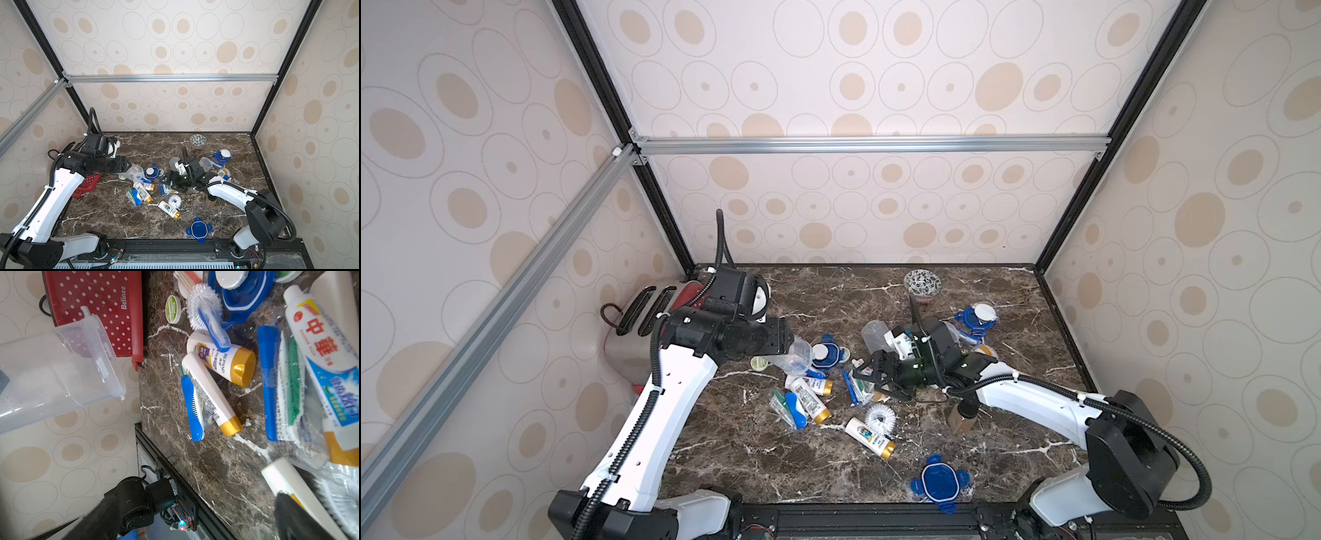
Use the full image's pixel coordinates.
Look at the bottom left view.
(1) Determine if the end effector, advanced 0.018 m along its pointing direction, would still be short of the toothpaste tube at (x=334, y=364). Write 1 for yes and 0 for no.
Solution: 1
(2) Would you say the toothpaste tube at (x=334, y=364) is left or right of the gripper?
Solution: right
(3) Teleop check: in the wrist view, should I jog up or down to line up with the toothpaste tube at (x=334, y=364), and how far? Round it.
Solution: 0.06 m up
